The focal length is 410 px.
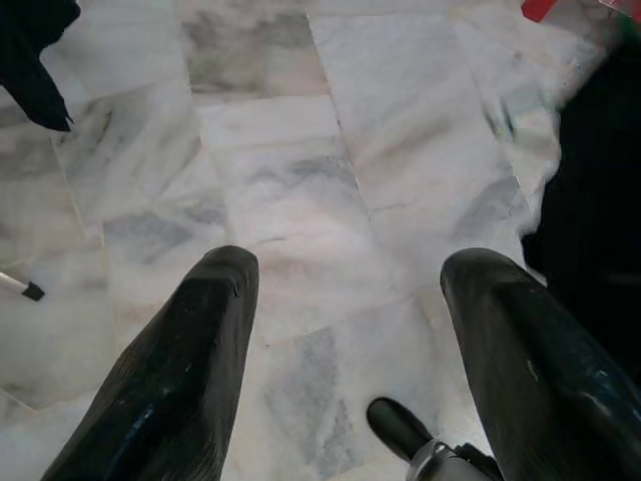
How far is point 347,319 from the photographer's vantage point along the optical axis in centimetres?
74.9

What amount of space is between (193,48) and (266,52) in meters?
0.17

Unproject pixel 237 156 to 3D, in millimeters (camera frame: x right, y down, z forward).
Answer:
(-183, -176, 851)

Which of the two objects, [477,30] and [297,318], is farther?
[477,30]

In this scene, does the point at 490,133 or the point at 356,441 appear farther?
the point at 490,133

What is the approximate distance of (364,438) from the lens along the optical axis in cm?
68.9

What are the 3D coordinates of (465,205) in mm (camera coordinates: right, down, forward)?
(279, -70, 813)

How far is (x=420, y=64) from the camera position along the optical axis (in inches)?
35.66

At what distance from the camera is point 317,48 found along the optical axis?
0.92m

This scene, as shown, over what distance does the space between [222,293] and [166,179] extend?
84.1cm

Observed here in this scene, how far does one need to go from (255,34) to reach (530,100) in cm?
63.2

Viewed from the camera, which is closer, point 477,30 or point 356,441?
point 356,441

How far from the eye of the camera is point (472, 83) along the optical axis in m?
0.89

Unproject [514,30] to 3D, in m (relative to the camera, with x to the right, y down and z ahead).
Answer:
(0.431, -0.481, 0.925)

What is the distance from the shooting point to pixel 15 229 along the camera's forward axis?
0.82 metres

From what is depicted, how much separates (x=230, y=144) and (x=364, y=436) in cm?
62.1

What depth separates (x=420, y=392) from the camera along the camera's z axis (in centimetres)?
70.6

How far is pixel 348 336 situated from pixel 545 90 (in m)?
0.68

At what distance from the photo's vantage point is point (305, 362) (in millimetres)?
729

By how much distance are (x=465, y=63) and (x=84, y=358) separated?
98.0 centimetres

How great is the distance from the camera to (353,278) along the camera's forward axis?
2.531ft
